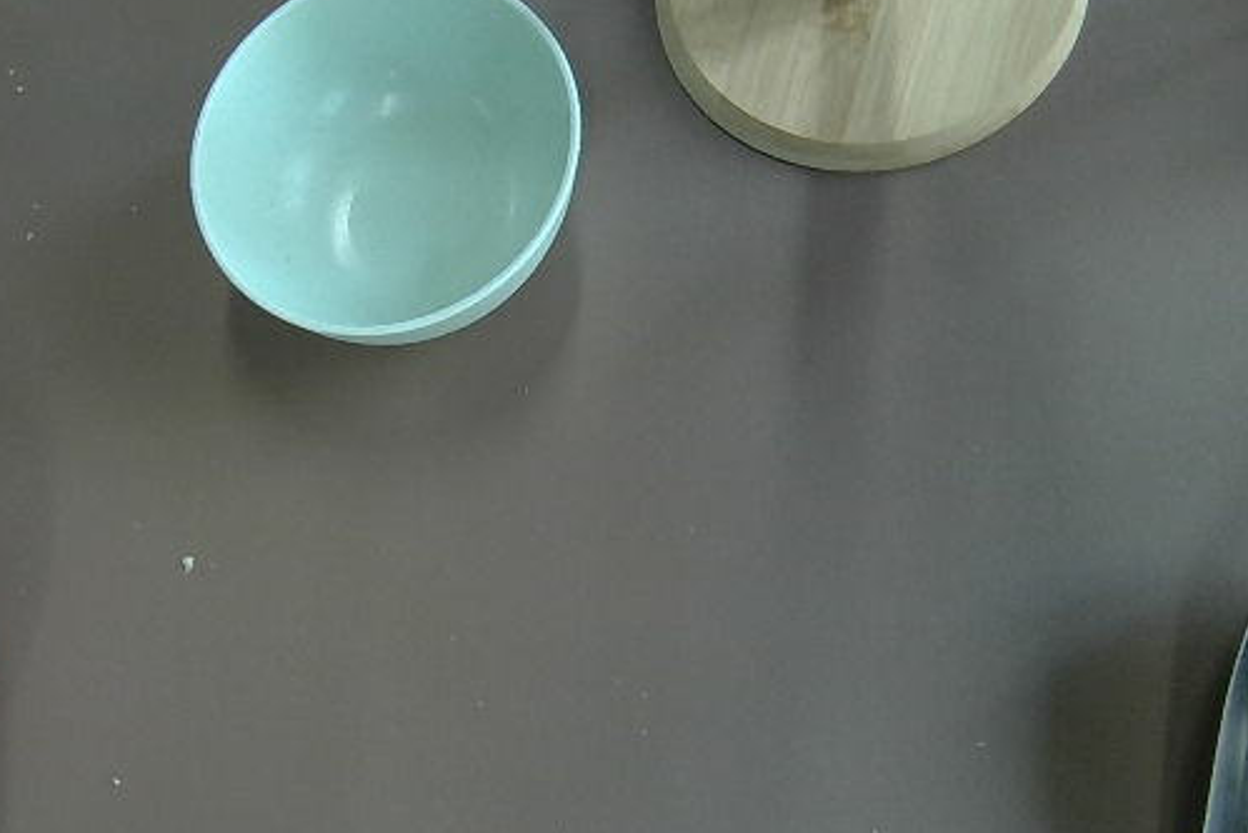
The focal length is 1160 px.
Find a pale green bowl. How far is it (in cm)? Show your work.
Location: (386, 148)
Edge pixels: (193, 153), (576, 153)
Size in pixels = 576 - 193 = 383 px
True size: about 13.2 cm
Distance = focal length * true size / size in pixels = 1160 * 13.2 / 383 = 40.0 cm
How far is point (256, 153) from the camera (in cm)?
41.6
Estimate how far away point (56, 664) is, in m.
0.432
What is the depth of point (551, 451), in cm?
41.3
